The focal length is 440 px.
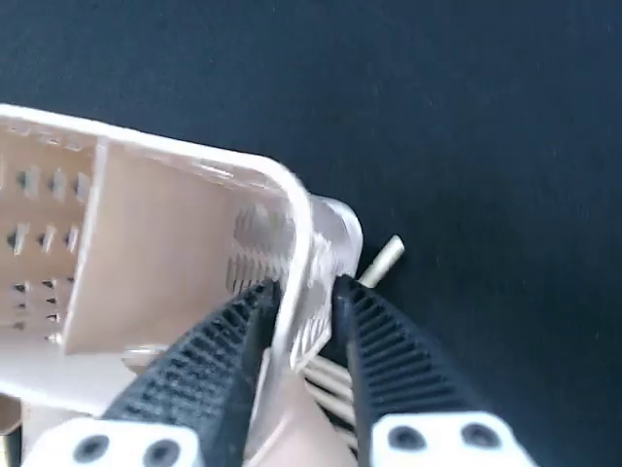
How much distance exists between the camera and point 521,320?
247 millimetres

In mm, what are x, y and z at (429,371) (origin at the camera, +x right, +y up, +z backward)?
(26, -31, -94)

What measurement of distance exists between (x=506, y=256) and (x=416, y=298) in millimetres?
57

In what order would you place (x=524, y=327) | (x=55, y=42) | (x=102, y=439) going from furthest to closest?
(x=55, y=42) > (x=524, y=327) > (x=102, y=439)

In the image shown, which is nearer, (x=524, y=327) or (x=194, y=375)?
(x=194, y=375)

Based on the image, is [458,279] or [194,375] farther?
[458,279]

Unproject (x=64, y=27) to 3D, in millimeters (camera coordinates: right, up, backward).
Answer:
(-180, 149, -331)

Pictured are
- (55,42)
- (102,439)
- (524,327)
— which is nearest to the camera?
(102,439)

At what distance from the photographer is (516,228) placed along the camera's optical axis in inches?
10.18

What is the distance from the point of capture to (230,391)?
92mm

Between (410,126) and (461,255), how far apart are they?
0.086 meters

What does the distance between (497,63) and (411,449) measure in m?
0.273

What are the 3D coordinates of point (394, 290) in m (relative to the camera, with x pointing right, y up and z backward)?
(0.052, -0.037, -0.259)

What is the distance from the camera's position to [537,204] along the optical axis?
260 mm

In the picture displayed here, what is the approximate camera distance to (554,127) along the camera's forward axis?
0.883 feet

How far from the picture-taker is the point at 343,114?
0.287 meters

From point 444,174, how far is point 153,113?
0.647ft

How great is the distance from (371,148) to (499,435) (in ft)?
0.723

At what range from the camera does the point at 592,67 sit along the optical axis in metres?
0.275

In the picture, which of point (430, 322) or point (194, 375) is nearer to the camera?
point (194, 375)

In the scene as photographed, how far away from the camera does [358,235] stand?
10.19 inches

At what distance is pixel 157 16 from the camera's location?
0.324 m

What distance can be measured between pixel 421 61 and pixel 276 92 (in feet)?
0.318
